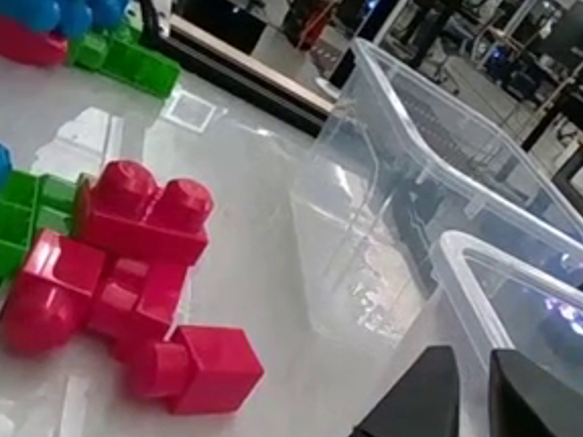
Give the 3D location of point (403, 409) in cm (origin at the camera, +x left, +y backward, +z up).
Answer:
(-1.4, -7.7, -2.3)

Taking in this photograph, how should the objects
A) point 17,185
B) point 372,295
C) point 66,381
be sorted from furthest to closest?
point 372,295
point 17,185
point 66,381

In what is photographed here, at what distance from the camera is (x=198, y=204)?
1.202 ft

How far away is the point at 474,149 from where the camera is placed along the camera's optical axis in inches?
24.19

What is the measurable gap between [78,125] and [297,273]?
0.192 metres

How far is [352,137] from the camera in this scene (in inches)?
19.79

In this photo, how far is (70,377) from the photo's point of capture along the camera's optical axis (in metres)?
0.314

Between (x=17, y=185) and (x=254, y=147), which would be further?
(x=254, y=147)

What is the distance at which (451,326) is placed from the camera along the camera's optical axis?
0.239 metres

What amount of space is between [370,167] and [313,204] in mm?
113

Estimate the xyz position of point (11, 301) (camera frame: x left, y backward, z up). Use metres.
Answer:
(0.121, -0.308, -0.037)

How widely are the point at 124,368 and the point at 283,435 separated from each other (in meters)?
0.089

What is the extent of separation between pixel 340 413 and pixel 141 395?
128 millimetres

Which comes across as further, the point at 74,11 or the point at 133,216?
the point at 74,11

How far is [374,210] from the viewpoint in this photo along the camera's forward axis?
416mm

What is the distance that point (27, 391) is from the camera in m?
0.296

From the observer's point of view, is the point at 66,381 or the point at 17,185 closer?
the point at 66,381

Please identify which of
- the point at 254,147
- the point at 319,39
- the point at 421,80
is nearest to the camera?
the point at 421,80

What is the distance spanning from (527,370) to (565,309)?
228 millimetres

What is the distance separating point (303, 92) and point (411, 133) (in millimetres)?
487

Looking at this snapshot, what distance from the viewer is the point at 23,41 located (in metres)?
0.541

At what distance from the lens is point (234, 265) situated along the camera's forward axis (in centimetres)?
46.9

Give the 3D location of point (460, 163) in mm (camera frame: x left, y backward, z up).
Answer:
(-162, -618, 53)
